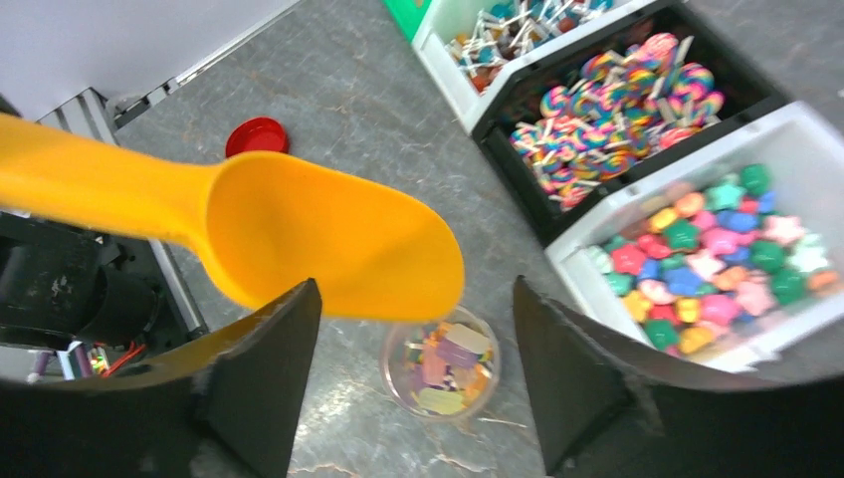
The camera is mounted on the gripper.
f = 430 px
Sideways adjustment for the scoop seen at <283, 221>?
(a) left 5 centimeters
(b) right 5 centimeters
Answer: a
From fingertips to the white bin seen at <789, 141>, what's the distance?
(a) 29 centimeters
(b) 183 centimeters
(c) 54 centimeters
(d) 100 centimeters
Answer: a
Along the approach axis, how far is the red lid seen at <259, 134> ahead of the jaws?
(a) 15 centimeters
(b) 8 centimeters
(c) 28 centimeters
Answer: c
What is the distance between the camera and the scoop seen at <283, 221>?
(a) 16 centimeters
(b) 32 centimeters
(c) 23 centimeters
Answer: a
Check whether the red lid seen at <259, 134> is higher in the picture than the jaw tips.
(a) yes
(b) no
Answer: a
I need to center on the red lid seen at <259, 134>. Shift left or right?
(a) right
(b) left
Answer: b
